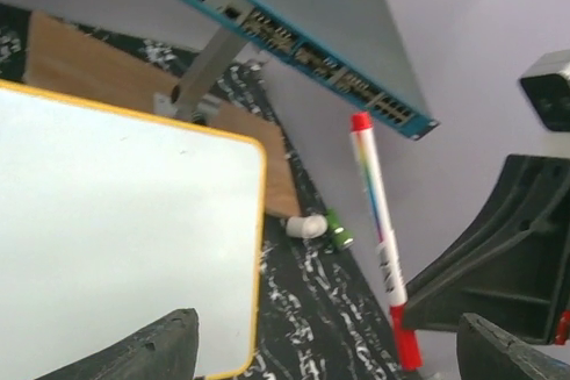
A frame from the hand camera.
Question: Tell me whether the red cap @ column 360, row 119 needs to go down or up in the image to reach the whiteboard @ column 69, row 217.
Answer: Down

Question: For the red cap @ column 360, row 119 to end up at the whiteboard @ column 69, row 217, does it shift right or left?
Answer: Left

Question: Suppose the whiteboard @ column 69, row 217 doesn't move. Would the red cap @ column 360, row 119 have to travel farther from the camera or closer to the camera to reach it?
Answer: Farther

